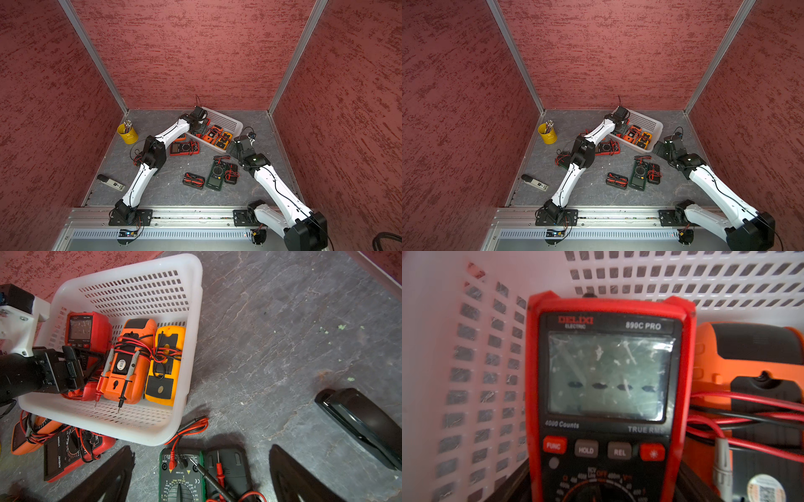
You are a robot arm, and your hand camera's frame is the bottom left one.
The estimated depth of the orange meter at (132, 381) from the camera is 0.255 m.
The green meter at (180, 470) sits 0.233 m from the camera.
Measured from the camera, the white basket at (196, 316) is 0.185 m away.
The segment joining the green meter at (180, 470) and the red multimeter at (87, 326) has a length of 0.314 m.
The range from the camera to the red multimeter at (87, 326) is 0.286 m.
The depth at the surface at (355, 365) is 0.209 m.
The depth at the surface at (315, 386) is 0.219 m.
In the real scene, the orange meter at (132, 381) and the white basket at (196, 316) are separated by 0.158 m, point to point.
